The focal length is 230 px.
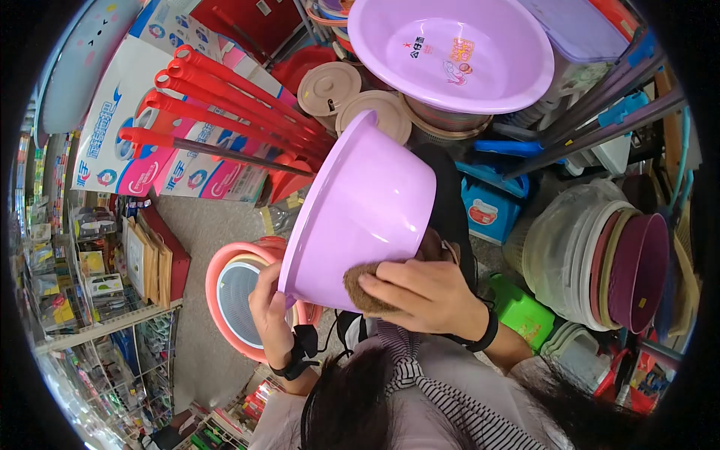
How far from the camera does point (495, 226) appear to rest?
74.3cm

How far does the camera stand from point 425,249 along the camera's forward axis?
0.993ft

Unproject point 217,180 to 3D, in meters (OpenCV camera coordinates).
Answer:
(-0.469, -0.140, 0.653)

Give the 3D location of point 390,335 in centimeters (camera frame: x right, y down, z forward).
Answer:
(4.9, 17.2, 31.8)

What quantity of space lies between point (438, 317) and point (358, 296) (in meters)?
0.078

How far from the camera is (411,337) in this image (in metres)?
0.311

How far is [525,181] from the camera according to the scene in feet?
2.096

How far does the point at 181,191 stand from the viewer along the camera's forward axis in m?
0.544

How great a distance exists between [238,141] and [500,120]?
0.792 meters

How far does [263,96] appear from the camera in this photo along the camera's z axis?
374 millimetres

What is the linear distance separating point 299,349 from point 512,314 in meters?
0.610

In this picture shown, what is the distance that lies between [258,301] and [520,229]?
2.589ft

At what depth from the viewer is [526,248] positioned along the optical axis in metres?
0.493

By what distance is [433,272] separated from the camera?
19.6 centimetres

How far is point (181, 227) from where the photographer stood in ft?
3.497

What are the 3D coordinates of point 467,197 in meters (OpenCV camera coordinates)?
(0.391, -0.087, 0.758)

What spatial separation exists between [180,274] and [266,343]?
1175mm
